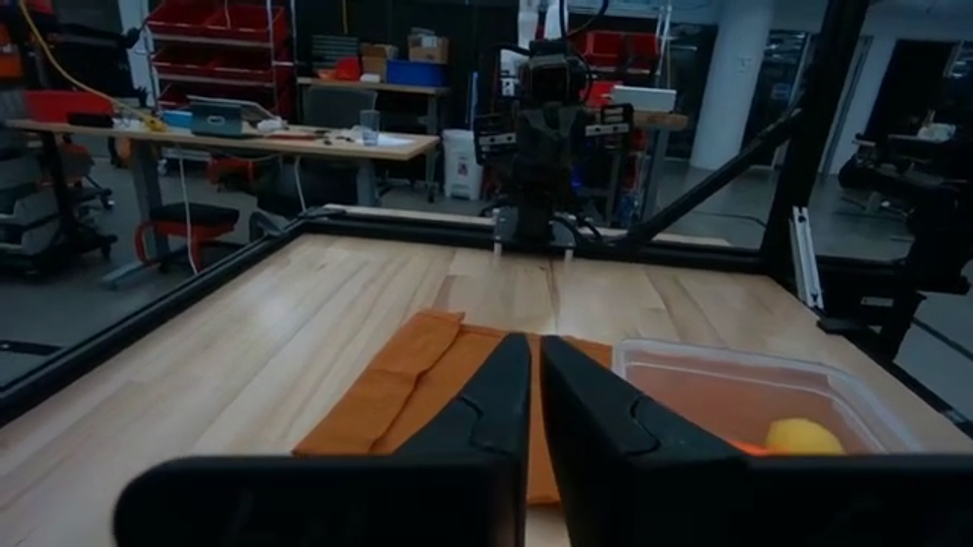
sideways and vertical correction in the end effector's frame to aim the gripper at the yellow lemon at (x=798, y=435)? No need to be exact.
Move the gripper 0.19 metres to the right and 0.15 metres down.
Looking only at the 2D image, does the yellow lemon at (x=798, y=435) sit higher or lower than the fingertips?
The yellow lemon at (x=798, y=435) is lower in the 2D image.
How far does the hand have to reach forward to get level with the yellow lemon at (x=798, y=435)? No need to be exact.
Close to 0.16 metres.
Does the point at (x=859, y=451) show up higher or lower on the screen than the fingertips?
In the image, the point at (x=859, y=451) appears lower than the fingertips.
